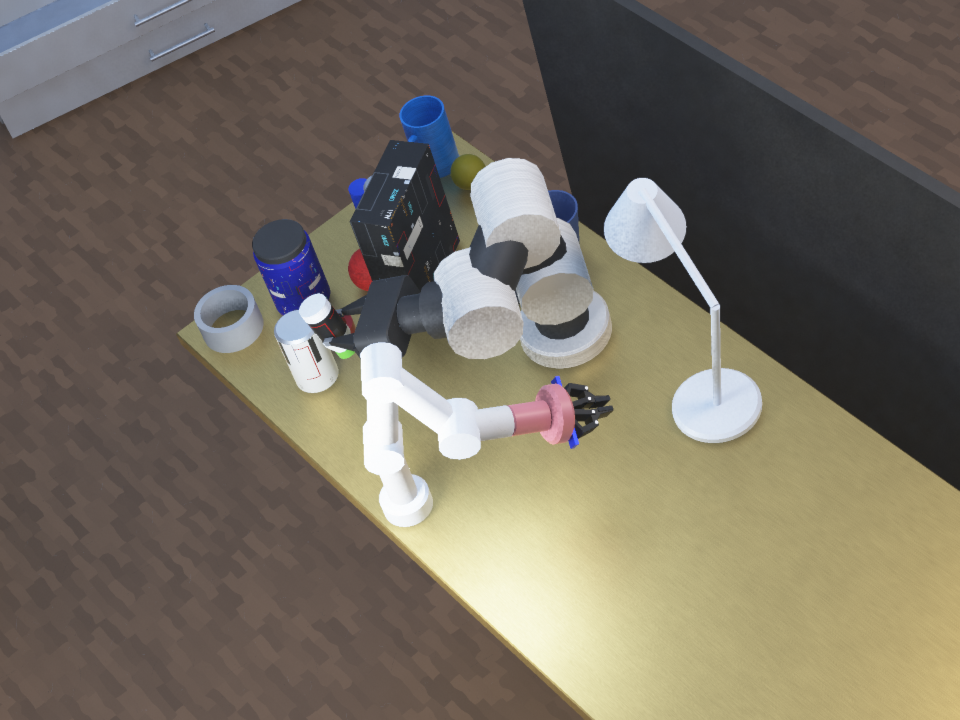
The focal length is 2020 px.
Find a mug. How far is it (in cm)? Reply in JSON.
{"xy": [430, 129], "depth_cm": 314.3}
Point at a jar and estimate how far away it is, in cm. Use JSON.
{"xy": [288, 264], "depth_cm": 299.7}
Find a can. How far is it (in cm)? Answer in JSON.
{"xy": [305, 354], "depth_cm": 292.0}
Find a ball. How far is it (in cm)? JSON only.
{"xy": [466, 170], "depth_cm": 314.9}
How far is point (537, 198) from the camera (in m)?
2.715
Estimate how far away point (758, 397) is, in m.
2.793
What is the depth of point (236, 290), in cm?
309.3
